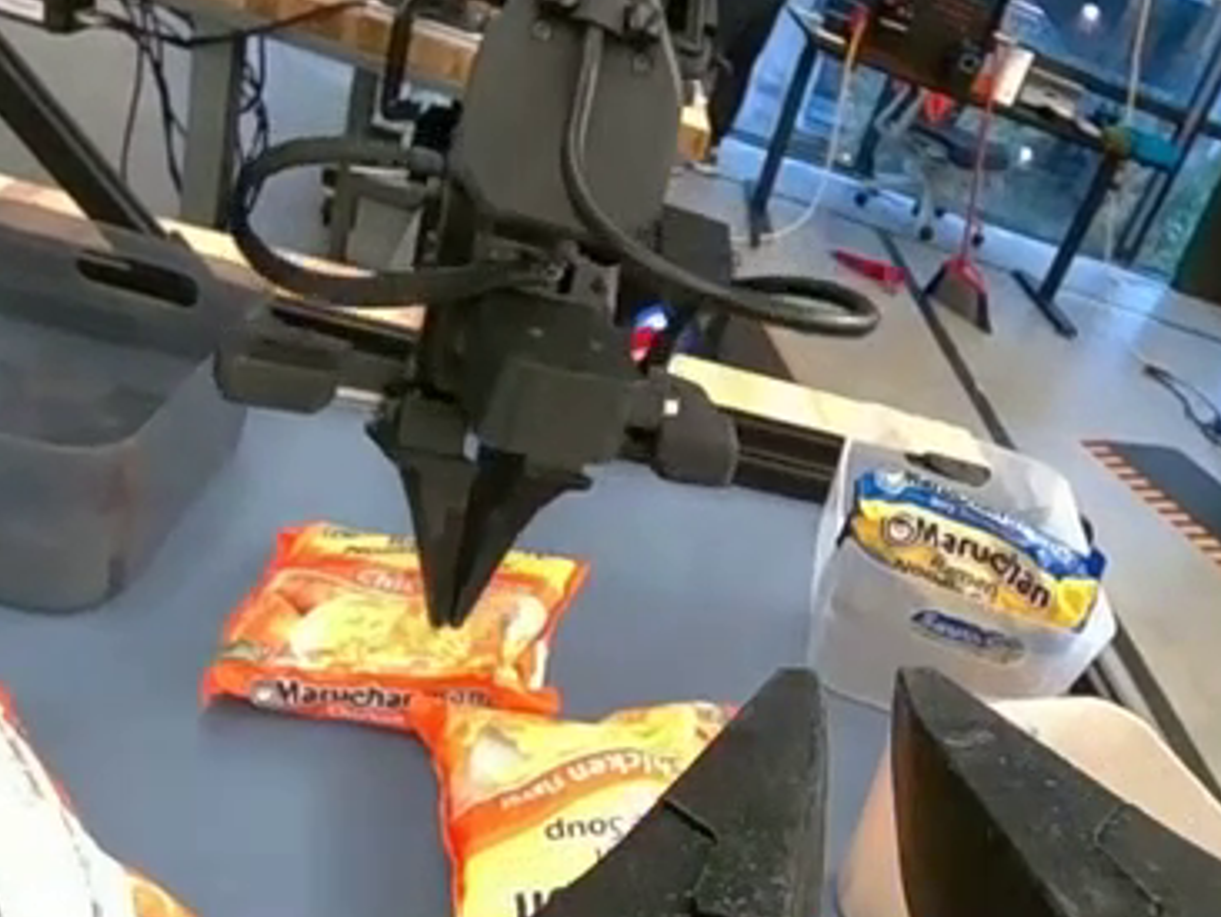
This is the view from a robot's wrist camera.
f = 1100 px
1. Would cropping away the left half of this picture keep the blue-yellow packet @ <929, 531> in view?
Yes
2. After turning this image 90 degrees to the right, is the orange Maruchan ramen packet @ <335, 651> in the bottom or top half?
Top
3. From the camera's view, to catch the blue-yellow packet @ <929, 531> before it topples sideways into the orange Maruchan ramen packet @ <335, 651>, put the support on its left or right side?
Left
